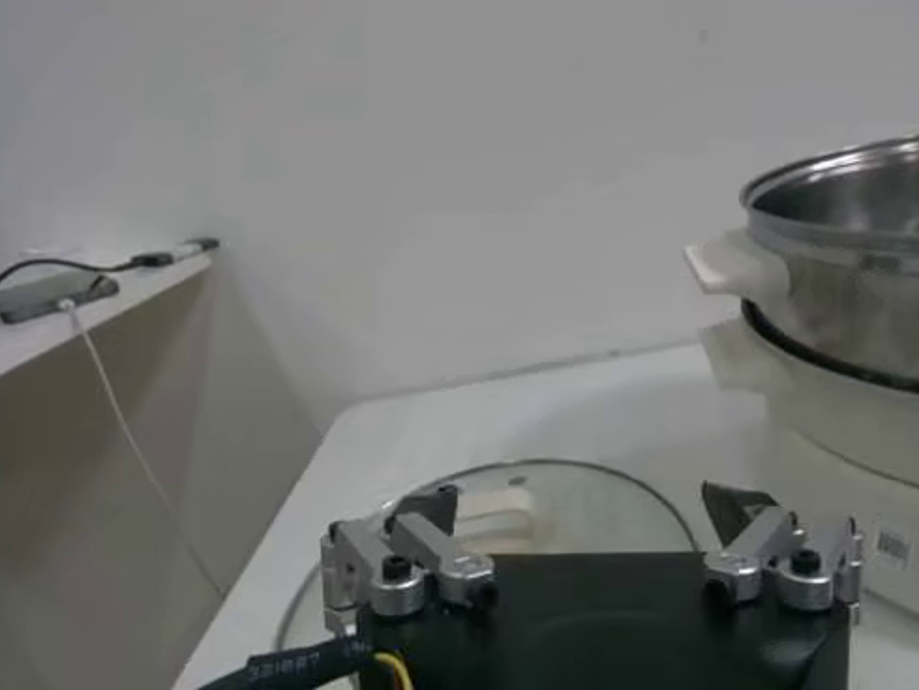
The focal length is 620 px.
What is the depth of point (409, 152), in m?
0.647
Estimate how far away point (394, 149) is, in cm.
64.5
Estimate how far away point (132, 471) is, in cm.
80.0
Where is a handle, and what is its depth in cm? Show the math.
Position in the image: (738, 267)
Edges: (702, 288), (771, 253)
Size in pixels = sqrt((771 - 702)^2 + (288 - 253)^2) = 77 px
Actual size: about 4.1 cm
Depth = focal length * actual size / size in pixels = 620 * 4.1 / 77 = 33.0 cm
